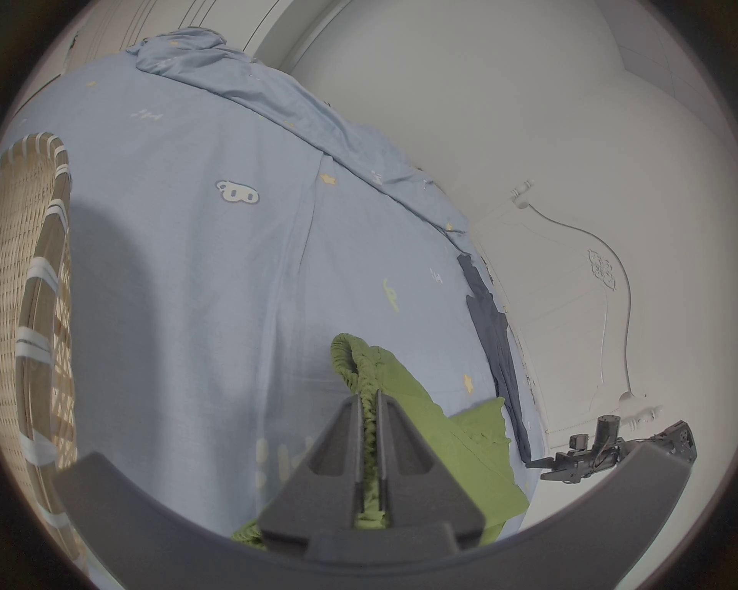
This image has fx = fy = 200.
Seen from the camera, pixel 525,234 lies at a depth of 926 mm.
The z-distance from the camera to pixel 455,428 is 208 mm.
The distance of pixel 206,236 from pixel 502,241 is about 1327 mm.
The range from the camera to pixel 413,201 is 545 mm.
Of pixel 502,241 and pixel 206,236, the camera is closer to pixel 206,236.
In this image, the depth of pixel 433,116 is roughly 1047 mm.
